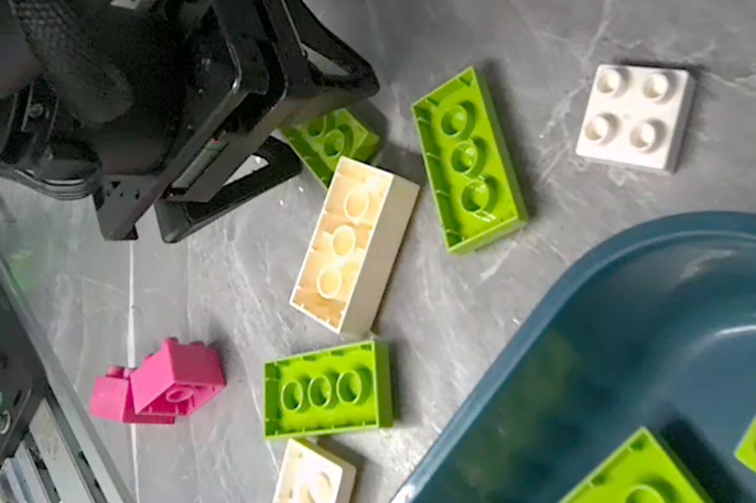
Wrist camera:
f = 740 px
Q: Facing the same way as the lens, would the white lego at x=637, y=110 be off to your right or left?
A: right
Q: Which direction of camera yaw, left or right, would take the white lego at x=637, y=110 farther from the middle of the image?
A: left
